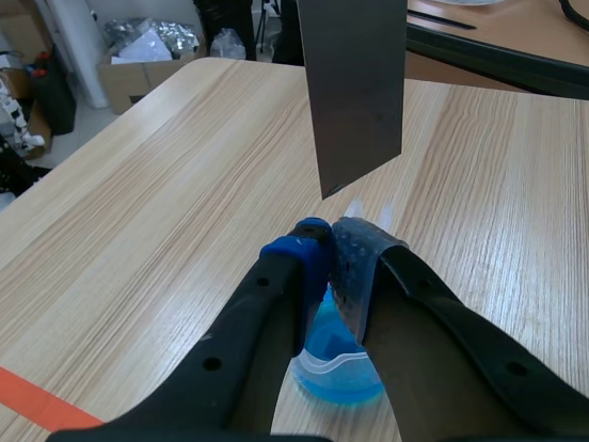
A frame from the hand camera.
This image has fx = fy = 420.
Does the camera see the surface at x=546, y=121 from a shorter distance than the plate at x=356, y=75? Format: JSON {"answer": false}
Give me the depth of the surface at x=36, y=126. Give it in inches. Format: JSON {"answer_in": 80.0}
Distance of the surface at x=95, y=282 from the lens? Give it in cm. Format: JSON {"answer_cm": 36.8}
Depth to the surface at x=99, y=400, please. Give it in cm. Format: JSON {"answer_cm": 28.7}
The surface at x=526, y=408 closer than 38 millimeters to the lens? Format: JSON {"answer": false}
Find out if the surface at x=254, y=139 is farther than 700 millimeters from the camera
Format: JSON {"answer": false}
